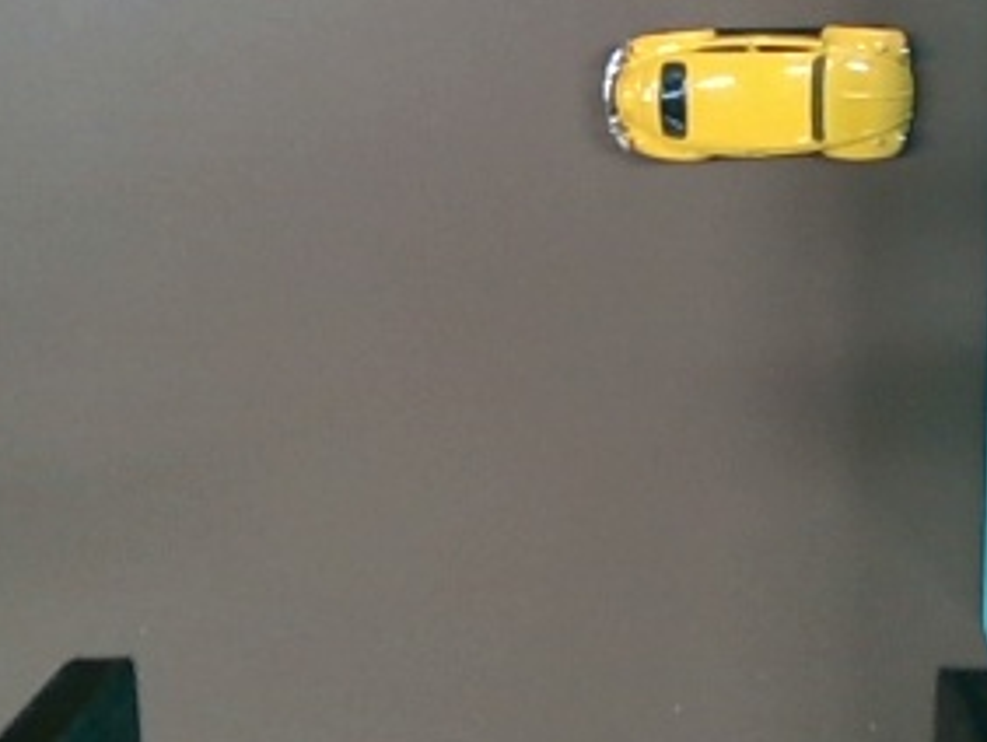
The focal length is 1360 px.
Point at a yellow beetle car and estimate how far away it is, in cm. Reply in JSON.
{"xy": [827, 92], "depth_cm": 46.4}
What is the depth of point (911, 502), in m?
0.524
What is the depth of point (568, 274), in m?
0.508
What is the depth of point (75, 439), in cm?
51.8
